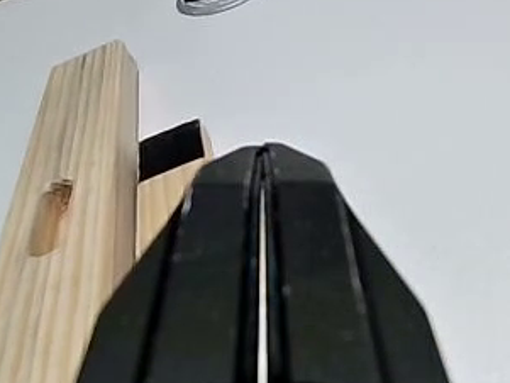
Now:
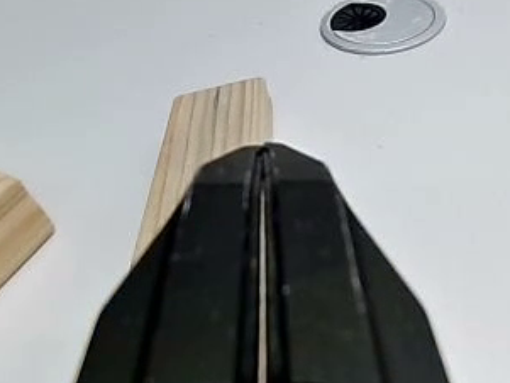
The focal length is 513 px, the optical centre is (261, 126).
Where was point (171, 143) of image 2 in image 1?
[49, 97]
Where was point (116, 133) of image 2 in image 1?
[13, 114]
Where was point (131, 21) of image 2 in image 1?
[22, 35]
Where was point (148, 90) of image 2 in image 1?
[39, 80]
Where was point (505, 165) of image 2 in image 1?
[303, 59]
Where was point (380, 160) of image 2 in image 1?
[218, 79]
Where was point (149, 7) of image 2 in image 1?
[37, 21]
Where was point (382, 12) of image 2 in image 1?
out of view
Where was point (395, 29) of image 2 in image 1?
out of view
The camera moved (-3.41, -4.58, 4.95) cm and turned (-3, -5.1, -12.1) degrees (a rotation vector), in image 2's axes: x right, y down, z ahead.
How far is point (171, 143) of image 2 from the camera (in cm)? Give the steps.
In image 1: (49, 97)
Lens distortion: small
With the camera's turn undone = (49, 97) rotated by (3, 5.1, 12.1) degrees = (112, 33)
Parallax in y = 33 − 143 = -110 px
Pixels from centre = 33 − 126 = -93 px
Depth = (focal length × move down − pixels from centre × move ahead) / parallax = (513 × (-4.58) − (-93) × 4.95) / (-110) = (-2349.54 − (-460.35)) / (-110) = -1889.19 / (-110) = 17.2 cm
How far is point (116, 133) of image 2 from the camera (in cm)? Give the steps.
In image 1: (13, 114)
Lens distortion: small
With the camera's turn undone = (13, 114) rotated by (3, 5.1, 12.1) degrees = (76, 43)
Parallax in y = 43 − 133 = -90 px
Pixels from centre = 43 − 126 = -83 px
Depth = (focal length × move down − pixels from centre × move ahead) / parallax = (513 × (-4.58) − (-83) × 4.95) / (-90) = (-2349.54 − (-410.85)) / (-90) = -1938.69 / (-90) = 21.5 cm
